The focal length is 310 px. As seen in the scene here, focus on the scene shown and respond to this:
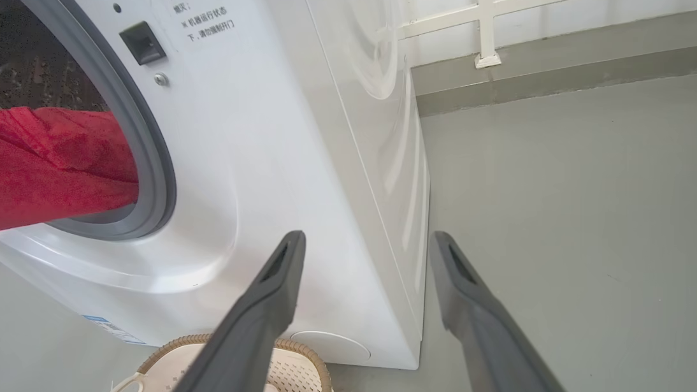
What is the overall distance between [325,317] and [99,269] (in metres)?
0.324

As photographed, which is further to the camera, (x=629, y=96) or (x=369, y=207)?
(x=629, y=96)

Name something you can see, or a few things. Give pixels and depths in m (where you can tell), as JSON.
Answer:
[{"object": "red garment", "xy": [26, 164]}, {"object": "white railing", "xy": [485, 18], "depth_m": 0.881}]

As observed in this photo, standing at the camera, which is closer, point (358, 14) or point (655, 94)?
point (358, 14)

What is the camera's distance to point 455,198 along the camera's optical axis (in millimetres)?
667

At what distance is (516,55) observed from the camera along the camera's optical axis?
37.22 inches

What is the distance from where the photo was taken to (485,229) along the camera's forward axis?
0.581 m

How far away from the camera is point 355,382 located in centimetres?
45.1

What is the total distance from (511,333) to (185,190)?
0.290 m

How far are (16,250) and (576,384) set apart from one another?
2.445ft

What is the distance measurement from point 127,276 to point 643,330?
67.6 centimetres

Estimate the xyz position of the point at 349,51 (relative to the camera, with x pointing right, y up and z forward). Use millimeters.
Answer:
(1, 118, 251)

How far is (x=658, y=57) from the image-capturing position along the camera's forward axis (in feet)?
2.493

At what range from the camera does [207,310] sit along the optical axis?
1.345 ft

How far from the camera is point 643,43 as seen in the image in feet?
2.620

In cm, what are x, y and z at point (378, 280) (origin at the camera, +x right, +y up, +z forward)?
(2.8, -7.8, 29.0)

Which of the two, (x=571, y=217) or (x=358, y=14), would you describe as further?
(x=571, y=217)

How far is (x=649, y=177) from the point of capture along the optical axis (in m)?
0.545
